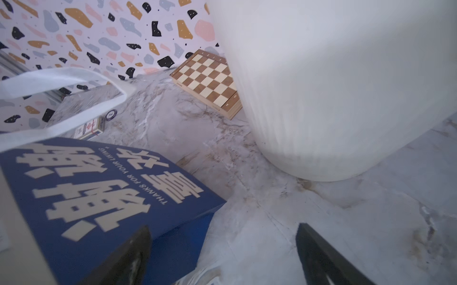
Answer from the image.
- How far should you strafe to line up with the chessboard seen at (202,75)? I need it in centimetres. Leave out the unit. Use signs: + is right.
= -6.1
- Estimate how much forward motion is left before the fingertips draw level with the chessboard. I need it in centimetres. Leave out the unit.
= 36.7
- Would you say the end effector should go up or down, in its camera view, to point directly at the chessboard?
= up
